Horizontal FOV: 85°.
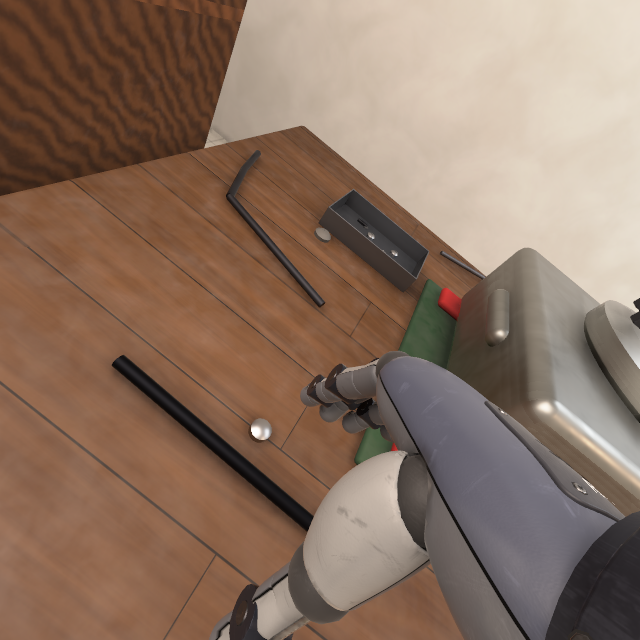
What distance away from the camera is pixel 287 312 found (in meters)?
0.60

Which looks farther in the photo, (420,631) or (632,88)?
(632,88)

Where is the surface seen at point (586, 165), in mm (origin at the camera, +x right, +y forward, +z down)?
(1319, 1723, -765)

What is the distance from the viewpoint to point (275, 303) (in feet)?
1.95

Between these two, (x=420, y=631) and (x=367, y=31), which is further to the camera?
(x=367, y=31)

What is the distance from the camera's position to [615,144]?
1640 mm

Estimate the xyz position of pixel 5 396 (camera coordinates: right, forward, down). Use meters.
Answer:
(-0.306, 0.339, 0.074)

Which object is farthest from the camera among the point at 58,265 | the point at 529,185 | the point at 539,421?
the point at 529,185

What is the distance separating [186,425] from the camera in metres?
0.39

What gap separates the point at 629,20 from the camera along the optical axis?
56.19 inches

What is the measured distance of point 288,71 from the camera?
2.05 m

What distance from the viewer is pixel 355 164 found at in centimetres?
217.4

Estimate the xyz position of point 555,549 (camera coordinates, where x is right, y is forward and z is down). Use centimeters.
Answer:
(4.1, 6.1, 4.0)

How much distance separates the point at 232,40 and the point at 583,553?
3.502 ft

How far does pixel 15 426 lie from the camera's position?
1.080ft

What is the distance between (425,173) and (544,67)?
675 mm

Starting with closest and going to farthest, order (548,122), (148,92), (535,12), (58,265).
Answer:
(58,265)
(148,92)
(535,12)
(548,122)

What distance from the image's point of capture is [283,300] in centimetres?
61.0

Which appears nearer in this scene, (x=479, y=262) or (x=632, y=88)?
(x=632, y=88)

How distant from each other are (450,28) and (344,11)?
0.55 metres

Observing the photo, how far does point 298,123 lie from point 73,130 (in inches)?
71.07

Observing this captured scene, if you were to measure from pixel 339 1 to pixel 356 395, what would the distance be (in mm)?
2322

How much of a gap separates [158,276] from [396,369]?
0.47 m
